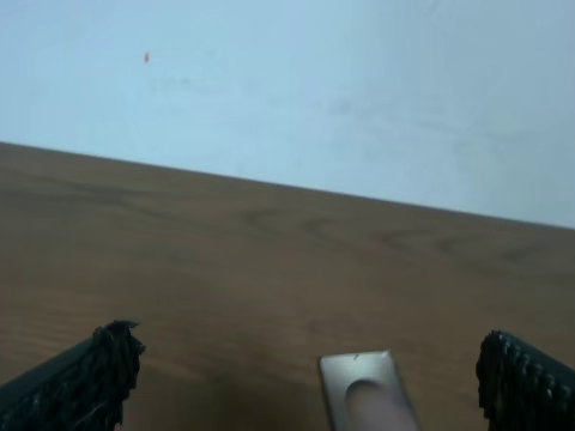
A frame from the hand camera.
* **depth reading for the spot at pixel column 249, row 402:** 0.342 metres.
* **the spot at pixel column 419, row 223 camera distance:** 0.603 metres.
* **the spot at pixel column 40, row 200 distance from viewpoint:** 0.526 metres.
* **nearer of the spot at pixel column 570, row 359 and the spot at pixel column 534, row 32:** The spot at pixel column 570, row 359.
* **the spot at pixel column 250, row 235 range from camera:** 0.527 metres.
* **the spot at pixel column 185, row 67 camera distance:** 0.545 metres.
